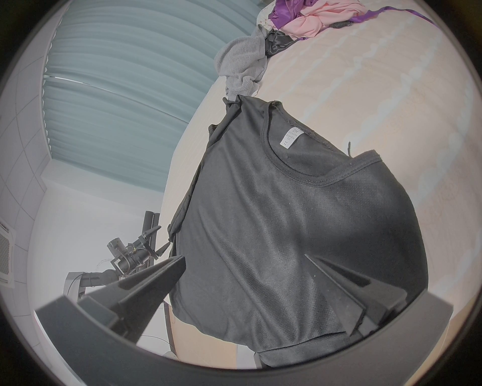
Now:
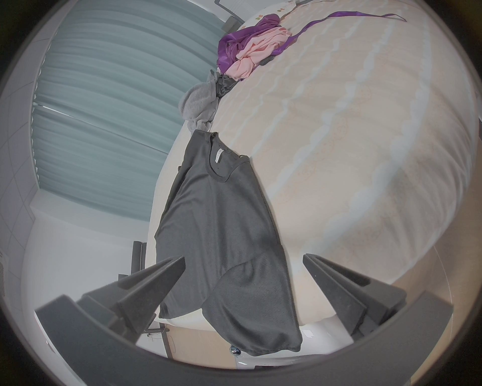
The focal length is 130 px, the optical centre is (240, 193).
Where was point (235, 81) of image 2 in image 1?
[292, 40]
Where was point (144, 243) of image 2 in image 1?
[157, 214]
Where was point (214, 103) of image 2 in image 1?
[262, 61]
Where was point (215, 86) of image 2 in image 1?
[264, 42]
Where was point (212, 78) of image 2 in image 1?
[260, 33]
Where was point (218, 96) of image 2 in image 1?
[267, 55]
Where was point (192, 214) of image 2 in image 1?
[233, 203]
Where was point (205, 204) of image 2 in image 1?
[263, 194]
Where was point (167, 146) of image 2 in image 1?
[189, 115]
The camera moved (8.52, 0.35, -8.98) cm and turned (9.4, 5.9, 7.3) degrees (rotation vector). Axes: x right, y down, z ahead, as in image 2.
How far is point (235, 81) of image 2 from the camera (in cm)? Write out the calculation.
Same point in image 1: (292, 40)
Lens distortion: too large to triangulate
Depth: about 37.1 cm
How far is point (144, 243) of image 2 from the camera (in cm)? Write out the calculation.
Same point in image 1: (157, 214)
Lens distortion: too large to triangulate
Depth: about 198.3 cm
